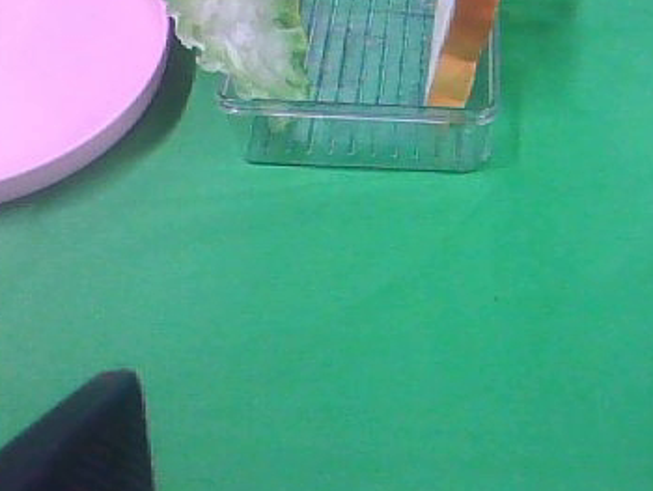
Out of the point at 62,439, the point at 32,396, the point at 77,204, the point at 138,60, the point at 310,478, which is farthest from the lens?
the point at 138,60

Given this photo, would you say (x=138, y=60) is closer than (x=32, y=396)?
No

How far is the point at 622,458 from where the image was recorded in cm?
36.6

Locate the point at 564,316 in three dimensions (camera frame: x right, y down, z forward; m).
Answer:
(0.104, 0.031, 0.405)

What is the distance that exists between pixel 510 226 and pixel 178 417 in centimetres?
17.1

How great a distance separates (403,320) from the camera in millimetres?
411

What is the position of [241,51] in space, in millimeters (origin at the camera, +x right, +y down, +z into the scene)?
(-40, -92, 445)

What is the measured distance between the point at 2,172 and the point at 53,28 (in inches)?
4.16

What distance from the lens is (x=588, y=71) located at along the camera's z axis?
494 mm

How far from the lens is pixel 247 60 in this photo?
44.4cm

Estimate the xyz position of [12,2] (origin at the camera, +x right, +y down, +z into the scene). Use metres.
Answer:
(-0.177, -0.138, 0.544)

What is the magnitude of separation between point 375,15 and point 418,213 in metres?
0.15

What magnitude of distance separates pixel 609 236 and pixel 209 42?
0.21 m

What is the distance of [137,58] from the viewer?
1.669 ft

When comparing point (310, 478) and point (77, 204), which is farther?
point (77, 204)

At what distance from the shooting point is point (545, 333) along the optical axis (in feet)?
1.32

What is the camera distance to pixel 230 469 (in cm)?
37.8

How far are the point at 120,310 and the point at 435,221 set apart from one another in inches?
5.82

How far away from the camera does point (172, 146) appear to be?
482 millimetres

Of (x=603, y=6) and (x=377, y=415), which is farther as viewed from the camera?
(x=603, y=6)

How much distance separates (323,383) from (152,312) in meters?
0.09

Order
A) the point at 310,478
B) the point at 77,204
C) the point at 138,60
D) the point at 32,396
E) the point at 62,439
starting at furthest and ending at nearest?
the point at 138,60 → the point at 77,204 → the point at 32,396 → the point at 310,478 → the point at 62,439

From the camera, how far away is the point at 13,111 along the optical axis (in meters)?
0.48
